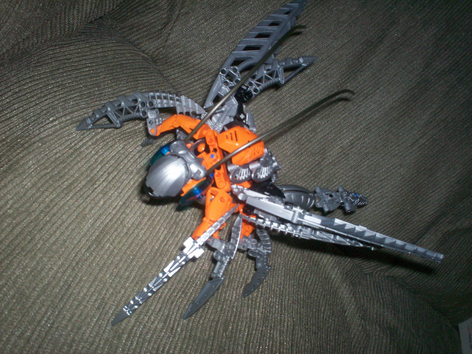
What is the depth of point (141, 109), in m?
0.43
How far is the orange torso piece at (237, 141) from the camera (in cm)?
40.8
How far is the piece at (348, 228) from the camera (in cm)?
38.6
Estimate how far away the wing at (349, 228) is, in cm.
38.6
